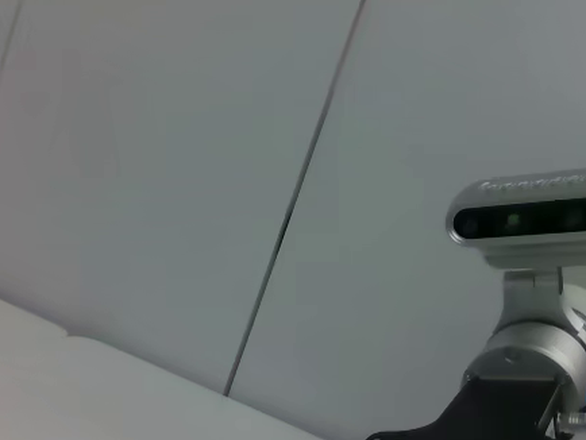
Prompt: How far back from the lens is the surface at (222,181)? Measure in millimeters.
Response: 883 mm.

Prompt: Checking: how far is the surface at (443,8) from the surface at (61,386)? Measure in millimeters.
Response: 512 mm.

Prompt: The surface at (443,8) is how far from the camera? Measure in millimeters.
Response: 829 mm.

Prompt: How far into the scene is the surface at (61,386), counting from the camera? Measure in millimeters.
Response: 718 mm.

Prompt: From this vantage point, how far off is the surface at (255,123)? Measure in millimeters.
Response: 874 mm.

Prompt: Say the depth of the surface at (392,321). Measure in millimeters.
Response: 838 mm.

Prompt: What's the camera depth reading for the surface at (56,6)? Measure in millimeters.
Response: 933 mm.

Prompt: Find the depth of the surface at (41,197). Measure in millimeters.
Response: 936 mm.

